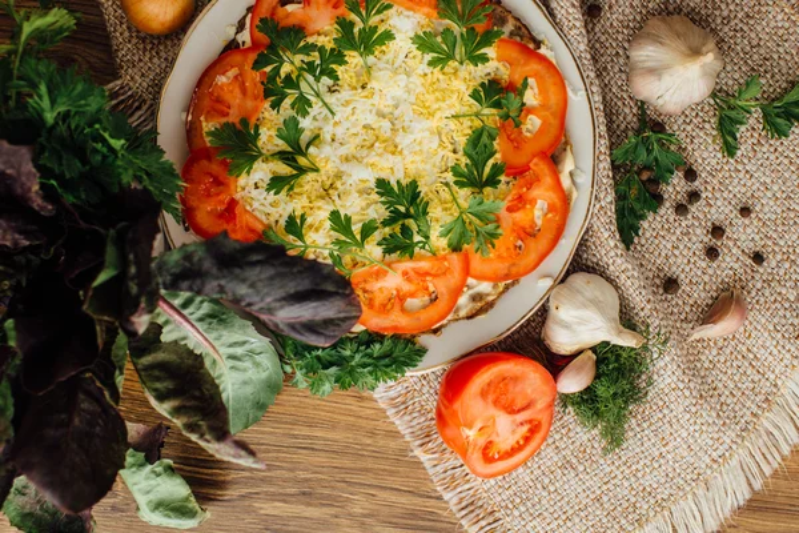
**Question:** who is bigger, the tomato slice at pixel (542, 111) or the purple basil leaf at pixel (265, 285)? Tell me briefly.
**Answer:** That would be the purple basil leaf.

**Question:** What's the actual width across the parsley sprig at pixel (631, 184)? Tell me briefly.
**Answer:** About 3.5 cm, judging by the image.

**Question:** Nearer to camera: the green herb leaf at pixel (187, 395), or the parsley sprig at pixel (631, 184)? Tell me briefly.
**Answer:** Pretty sure it's the green herb leaf.

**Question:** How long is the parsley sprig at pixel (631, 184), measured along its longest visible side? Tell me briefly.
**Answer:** Probably 8.1 cm.

